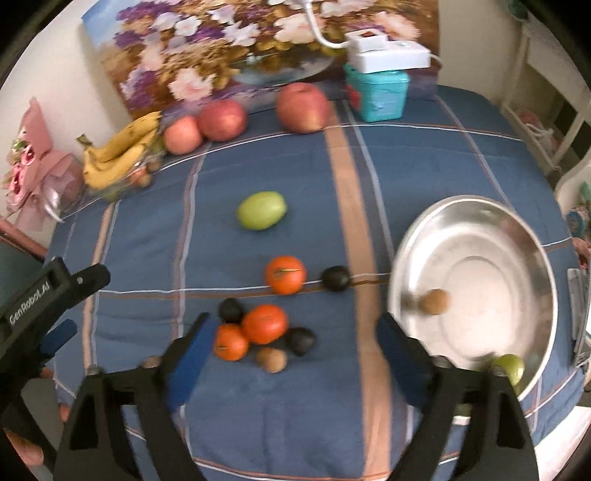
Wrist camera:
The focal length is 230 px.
Input: Judging by the image, how wide do you think the green fruit at (261, 211) is?
Output: About 5.1 cm, judging by the image.
Input: Tell me how far into the scene the teal box sits, measured from the camera.
Output: I'd estimate 24.1 cm.
Input: which of the green fruit at (261, 211) and the small brown round fruit at (434, 303) does the camera see from farther away
Output: My answer is the green fruit.
